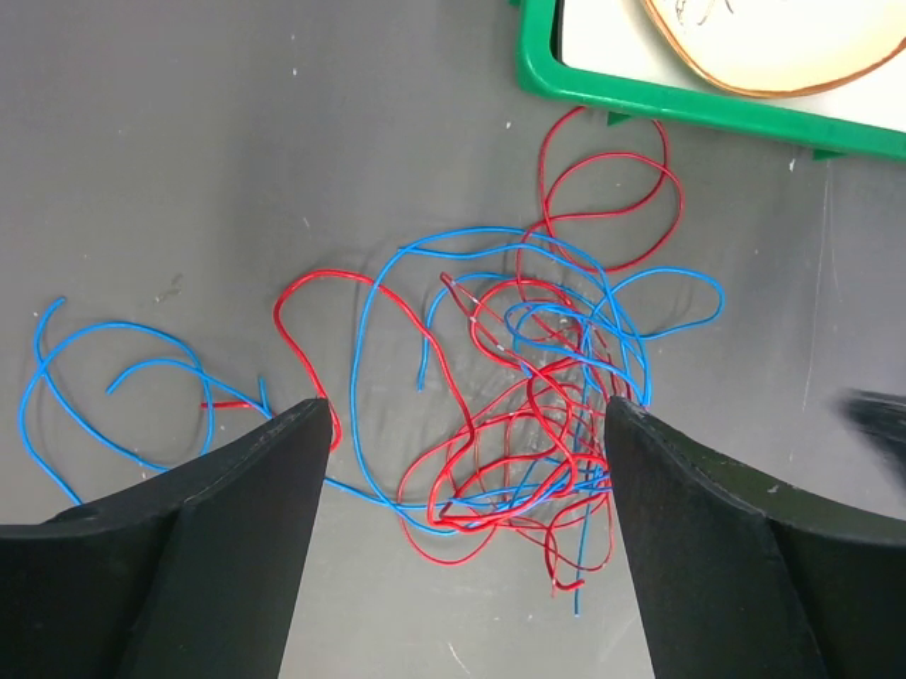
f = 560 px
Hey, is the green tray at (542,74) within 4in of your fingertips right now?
no
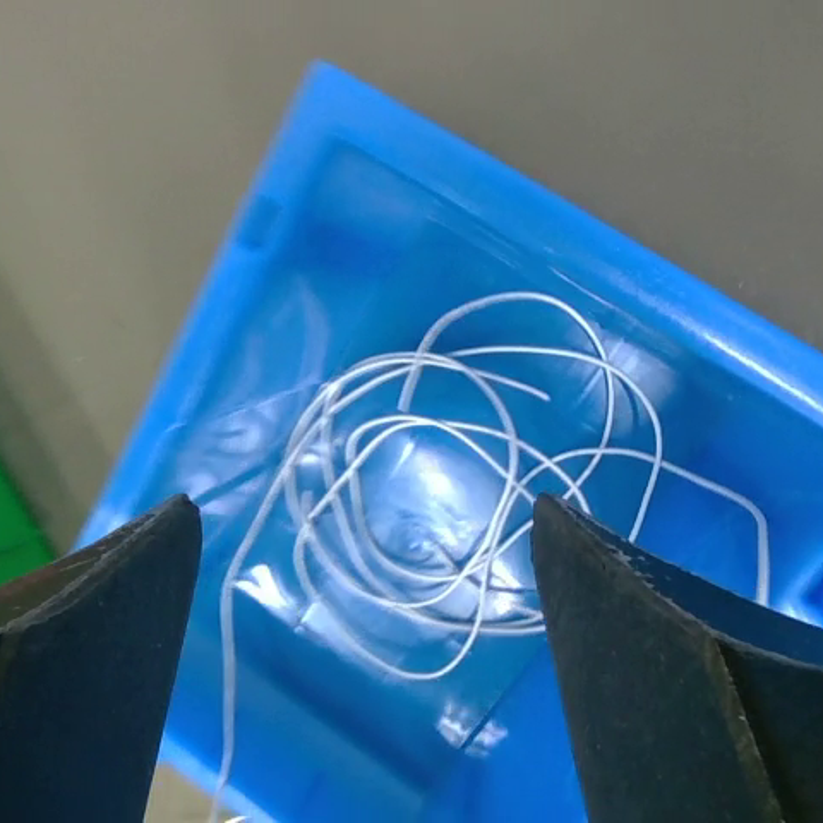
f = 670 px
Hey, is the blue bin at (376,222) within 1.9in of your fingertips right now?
no
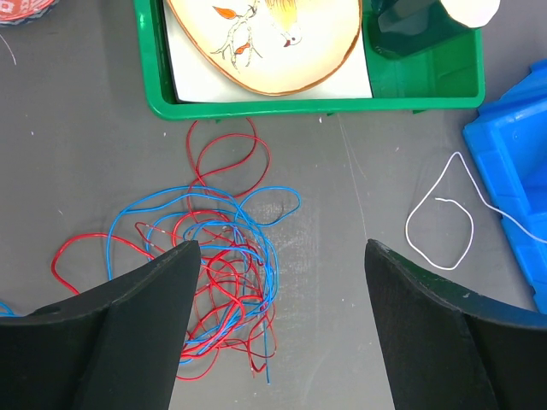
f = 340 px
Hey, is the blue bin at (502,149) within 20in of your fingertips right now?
yes
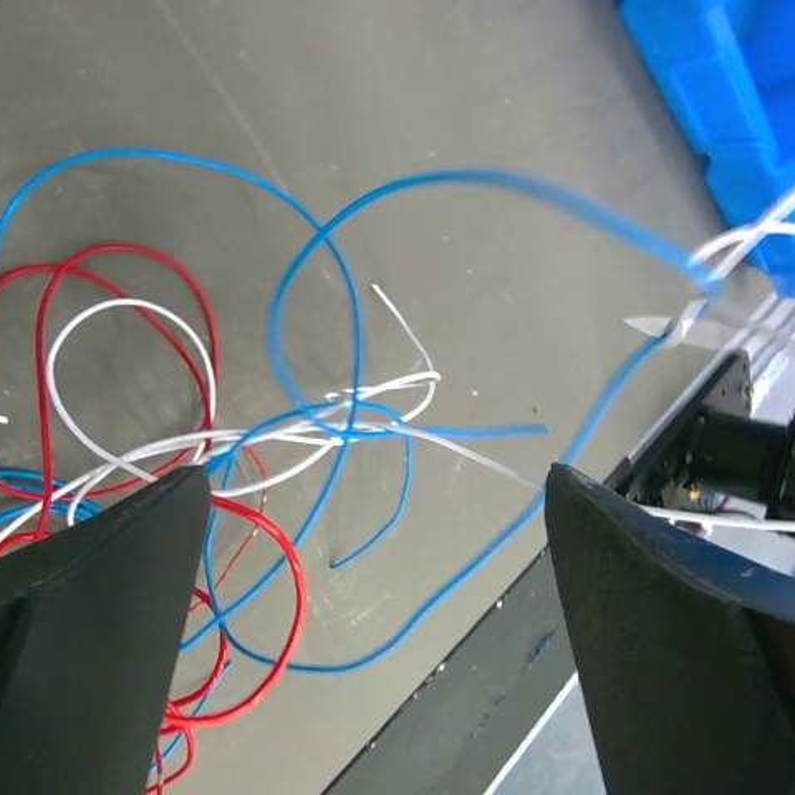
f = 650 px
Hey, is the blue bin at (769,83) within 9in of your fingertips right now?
no
